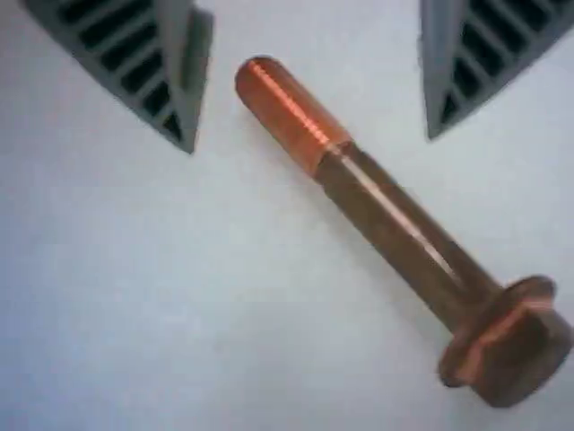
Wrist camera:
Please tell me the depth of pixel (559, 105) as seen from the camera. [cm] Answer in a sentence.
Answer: The camera sees pixel (559, 105) at a depth of 15.0 centimetres.
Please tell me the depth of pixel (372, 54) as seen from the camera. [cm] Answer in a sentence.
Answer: The camera sees pixel (372, 54) at a depth of 14.5 centimetres.
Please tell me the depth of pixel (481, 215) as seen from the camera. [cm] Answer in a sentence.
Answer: The camera sees pixel (481, 215) at a depth of 16.9 centimetres.
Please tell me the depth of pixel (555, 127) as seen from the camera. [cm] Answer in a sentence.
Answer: The camera sees pixel (555, 127) at a depth of 15.3 centimetres.
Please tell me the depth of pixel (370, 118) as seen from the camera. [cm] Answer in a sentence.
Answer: The camera sees pixel (370, 118) at a depth of 15.4 centimetres.
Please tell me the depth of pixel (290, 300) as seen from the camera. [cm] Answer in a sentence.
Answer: The camera sees pixel (290, 300) at a depth of 18.9 centimetres.
